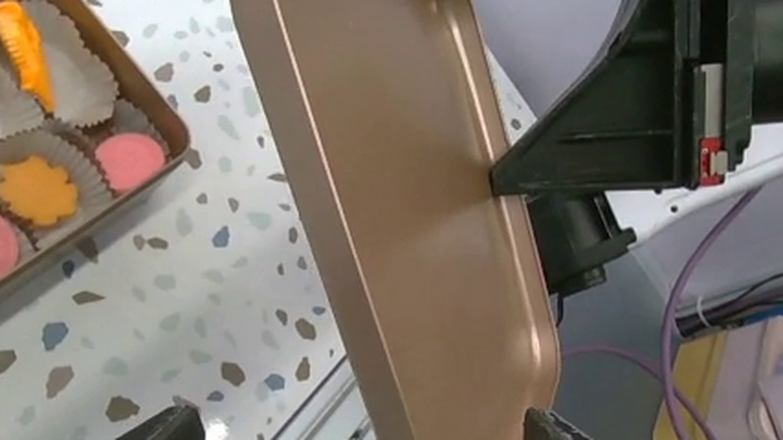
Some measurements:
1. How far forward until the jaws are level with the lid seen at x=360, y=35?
Around 13.1 cm to go.
